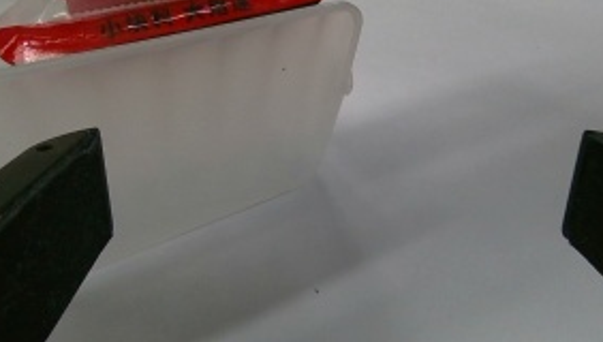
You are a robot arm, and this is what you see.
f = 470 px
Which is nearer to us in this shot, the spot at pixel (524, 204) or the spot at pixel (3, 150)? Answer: spot at pixel (3, 150)
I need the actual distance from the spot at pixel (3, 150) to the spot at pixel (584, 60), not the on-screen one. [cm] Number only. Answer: 33.5
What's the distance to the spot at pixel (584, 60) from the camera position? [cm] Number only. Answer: 30.7
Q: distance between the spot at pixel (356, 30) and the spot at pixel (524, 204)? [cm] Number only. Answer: 12.4
